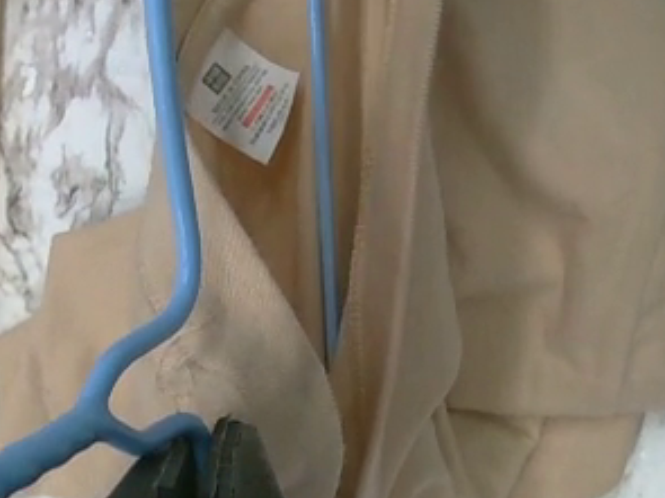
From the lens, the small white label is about 21.7 cm away.
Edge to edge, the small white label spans 2.4 cm.
